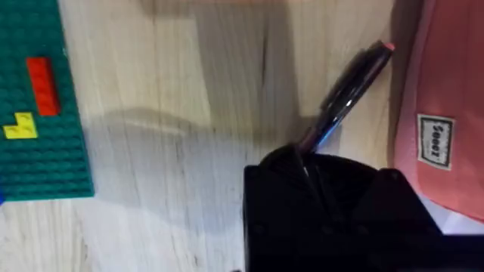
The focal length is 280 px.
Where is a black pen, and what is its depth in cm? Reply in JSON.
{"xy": [368, 63], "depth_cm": 18.0}
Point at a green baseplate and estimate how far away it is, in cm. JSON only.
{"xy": [44, 162], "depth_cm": 17.9}
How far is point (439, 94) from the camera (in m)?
0.16
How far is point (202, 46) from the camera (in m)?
0.17
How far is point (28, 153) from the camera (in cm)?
17.5
